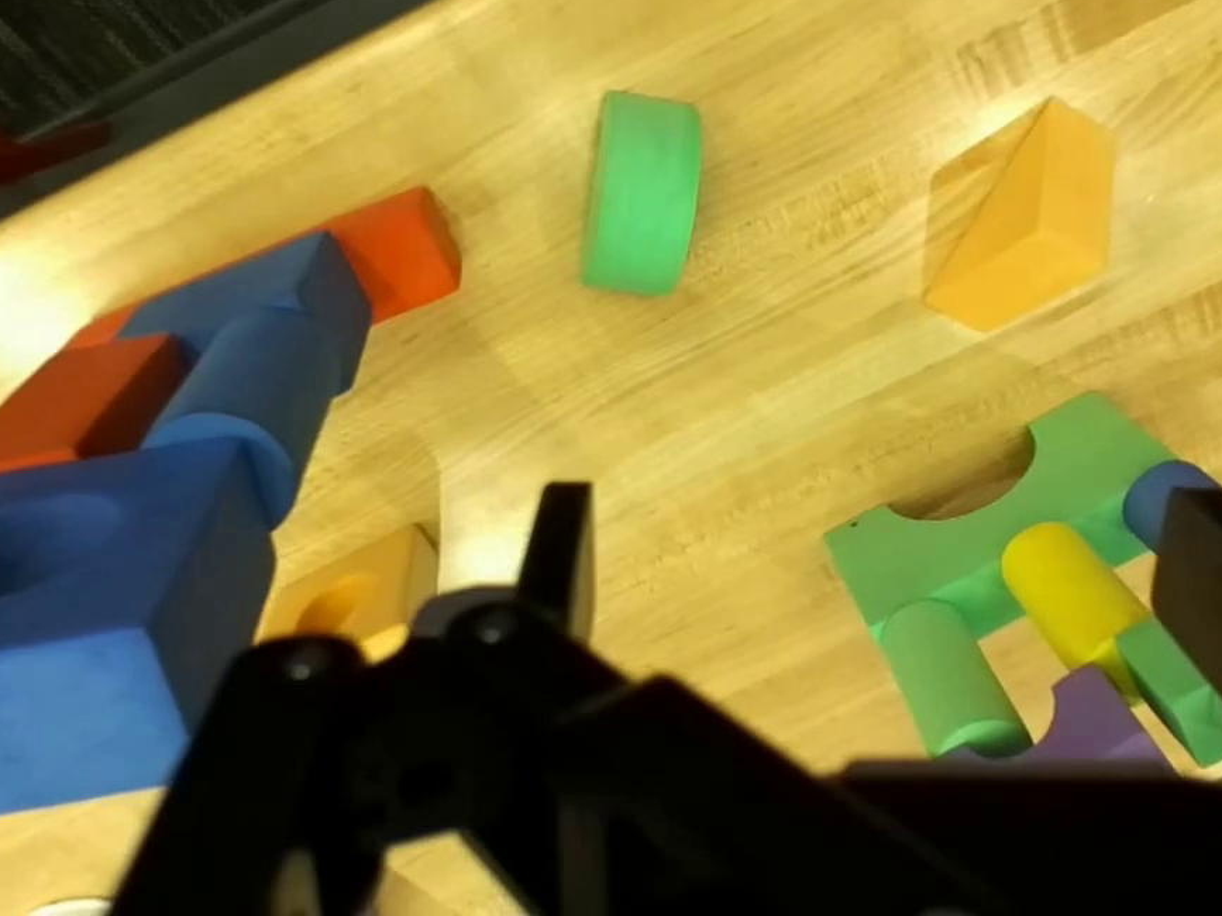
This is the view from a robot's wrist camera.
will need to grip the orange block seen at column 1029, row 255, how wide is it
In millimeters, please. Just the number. 59
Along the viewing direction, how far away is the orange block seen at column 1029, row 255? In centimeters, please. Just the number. 42.7
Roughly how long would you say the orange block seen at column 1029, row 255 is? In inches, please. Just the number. 3.9
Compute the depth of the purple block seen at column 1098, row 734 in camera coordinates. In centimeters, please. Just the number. 34.9
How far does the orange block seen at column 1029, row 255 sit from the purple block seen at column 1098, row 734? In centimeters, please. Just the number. 19.0
